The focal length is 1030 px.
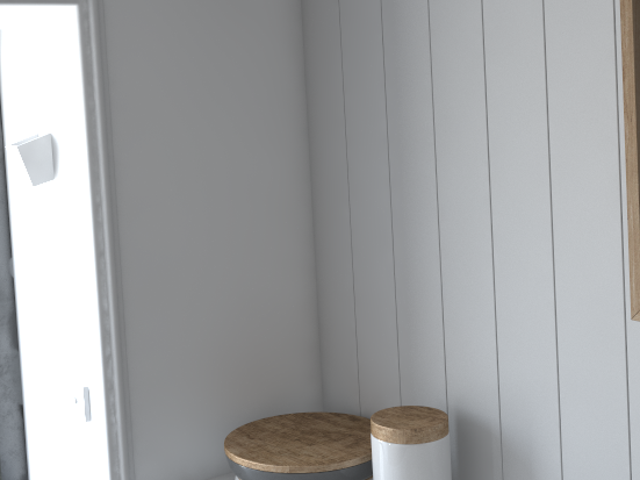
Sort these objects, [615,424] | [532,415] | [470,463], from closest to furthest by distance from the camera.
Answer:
[615,424] → [532,415] → [470,463]

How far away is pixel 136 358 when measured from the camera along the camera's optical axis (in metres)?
2.25

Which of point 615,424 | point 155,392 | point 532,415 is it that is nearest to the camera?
point 615,424

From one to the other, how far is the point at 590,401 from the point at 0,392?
1.56 m

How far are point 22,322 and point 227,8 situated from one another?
3.25 ft

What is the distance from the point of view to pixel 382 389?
2.34 meters

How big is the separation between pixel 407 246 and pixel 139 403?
677 millimetres

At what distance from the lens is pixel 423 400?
2220mm

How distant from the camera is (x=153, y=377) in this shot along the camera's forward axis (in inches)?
89.8

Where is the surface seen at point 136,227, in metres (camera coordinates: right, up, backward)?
(-0.40, 0.03, -2.23)

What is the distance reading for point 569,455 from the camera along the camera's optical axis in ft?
6.21

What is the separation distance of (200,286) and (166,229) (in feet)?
0.52

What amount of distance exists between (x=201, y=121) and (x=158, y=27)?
0.23 m

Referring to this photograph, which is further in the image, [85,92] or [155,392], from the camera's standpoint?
[155,392]

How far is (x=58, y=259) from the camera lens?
237 cm

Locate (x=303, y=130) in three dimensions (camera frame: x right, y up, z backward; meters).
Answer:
(-0.04, 0.26, -2.45)

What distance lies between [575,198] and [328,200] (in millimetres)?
753

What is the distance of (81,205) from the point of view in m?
2.21

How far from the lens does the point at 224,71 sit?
2.32 meters

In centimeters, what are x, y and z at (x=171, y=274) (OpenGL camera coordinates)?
(-33, -8, -228)

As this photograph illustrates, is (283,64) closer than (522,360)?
No

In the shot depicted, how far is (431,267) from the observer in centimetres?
214
